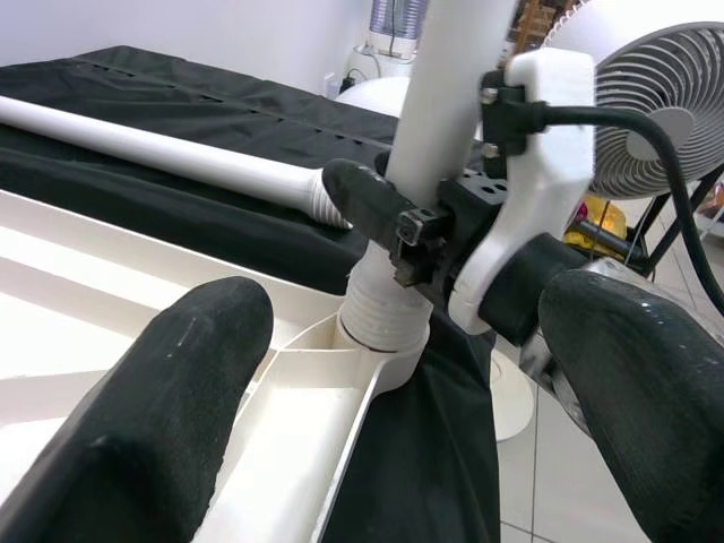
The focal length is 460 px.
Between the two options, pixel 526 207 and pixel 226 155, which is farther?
pixel 226 155

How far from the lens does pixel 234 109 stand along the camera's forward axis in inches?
24.12

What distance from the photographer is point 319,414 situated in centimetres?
26.8

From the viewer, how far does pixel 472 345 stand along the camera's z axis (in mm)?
333

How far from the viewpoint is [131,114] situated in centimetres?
55.2

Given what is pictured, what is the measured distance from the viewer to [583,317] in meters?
0.084

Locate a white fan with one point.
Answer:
[647,109]

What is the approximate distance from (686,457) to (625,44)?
529 mm

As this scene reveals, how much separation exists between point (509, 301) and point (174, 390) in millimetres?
147

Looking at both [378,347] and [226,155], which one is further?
[226,155]

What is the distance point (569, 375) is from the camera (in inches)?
3.53

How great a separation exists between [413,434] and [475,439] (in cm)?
3.9

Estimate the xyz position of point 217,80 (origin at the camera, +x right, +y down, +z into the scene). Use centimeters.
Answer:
(-22.7, -28.9, 69.1)

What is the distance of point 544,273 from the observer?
178 millimetres

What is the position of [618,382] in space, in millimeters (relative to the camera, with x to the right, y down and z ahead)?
(41, 18, 74)

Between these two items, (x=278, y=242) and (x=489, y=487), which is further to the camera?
(x=278, y=242)

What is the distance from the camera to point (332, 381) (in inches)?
11.07

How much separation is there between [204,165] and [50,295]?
0.549 ft
